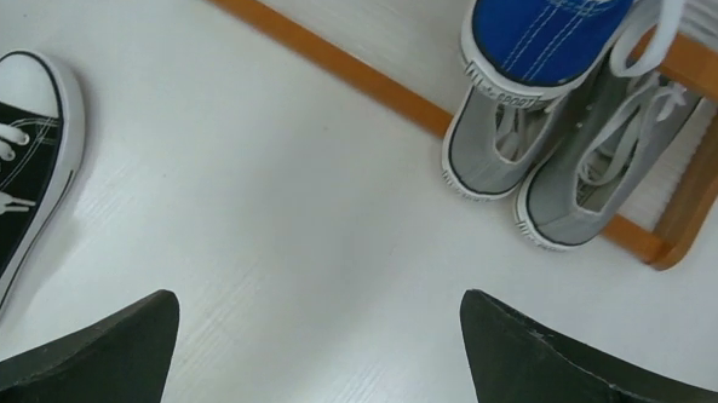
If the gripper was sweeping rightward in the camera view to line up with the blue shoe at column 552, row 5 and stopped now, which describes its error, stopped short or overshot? stopped short
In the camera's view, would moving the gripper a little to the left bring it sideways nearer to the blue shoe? no
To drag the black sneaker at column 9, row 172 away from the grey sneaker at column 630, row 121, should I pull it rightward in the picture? no
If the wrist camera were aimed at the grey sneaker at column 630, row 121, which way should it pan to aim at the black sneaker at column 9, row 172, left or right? left
